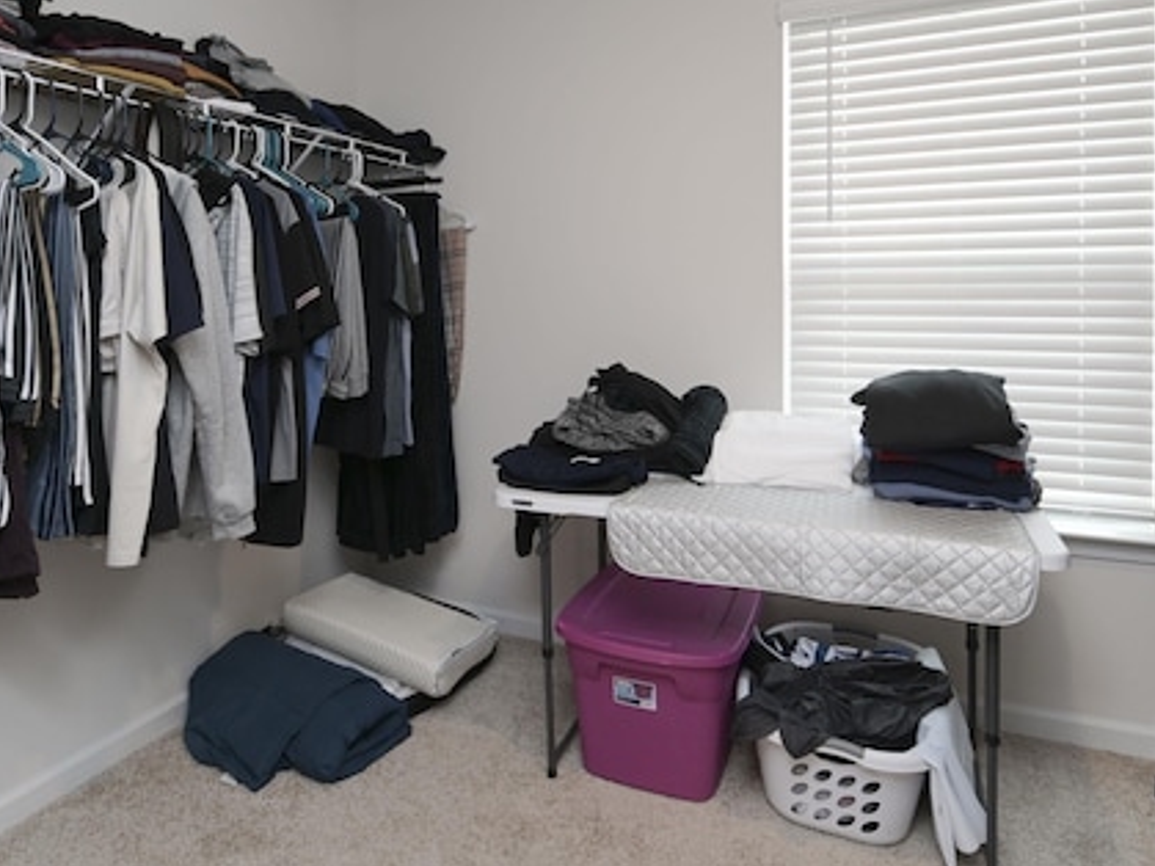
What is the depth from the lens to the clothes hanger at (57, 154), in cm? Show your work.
Opposite edges: (23, 76), (101, 200)
Real size across the view ≈ 30.5 cm
Size in the image = √((101 - 23)² + (200 - 76)²) = 146 px
Focal length ≈ 840 px
Distance from the camera = focal length · real size / size in the image = 840 · 30.5 / 146 = 175.5 cm
